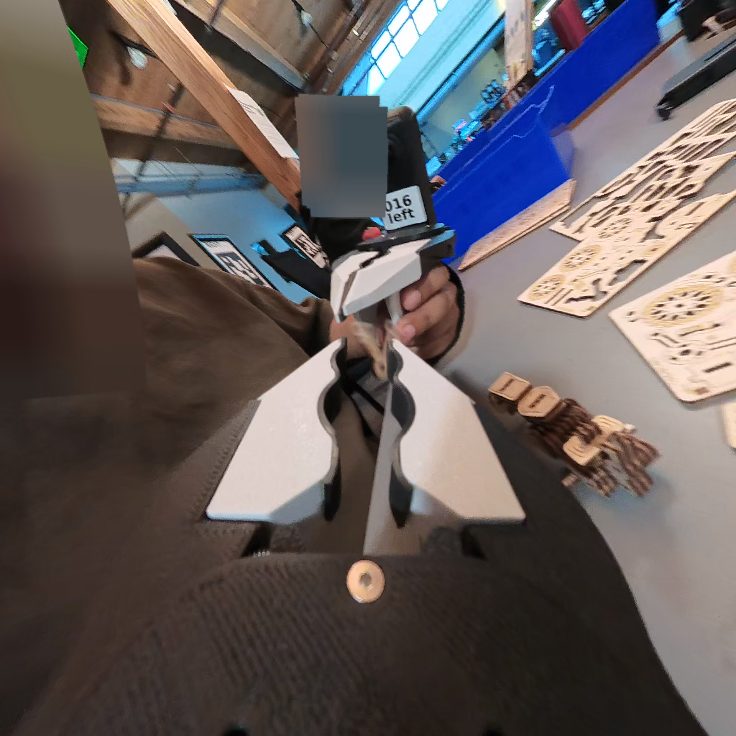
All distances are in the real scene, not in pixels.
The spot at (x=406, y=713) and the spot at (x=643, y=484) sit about 136 millimetres from each other.
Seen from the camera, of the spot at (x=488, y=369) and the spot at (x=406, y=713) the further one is the spot at (x=488, y=369).
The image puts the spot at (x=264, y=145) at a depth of 1744 millimetres.
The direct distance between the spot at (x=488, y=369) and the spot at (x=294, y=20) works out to 6016 millimetres.
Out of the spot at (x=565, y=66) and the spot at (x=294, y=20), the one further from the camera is the spot at (x=294, y=20).
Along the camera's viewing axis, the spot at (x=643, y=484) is 123 millimetres out.
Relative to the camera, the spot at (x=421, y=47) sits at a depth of 4902 millimetres.
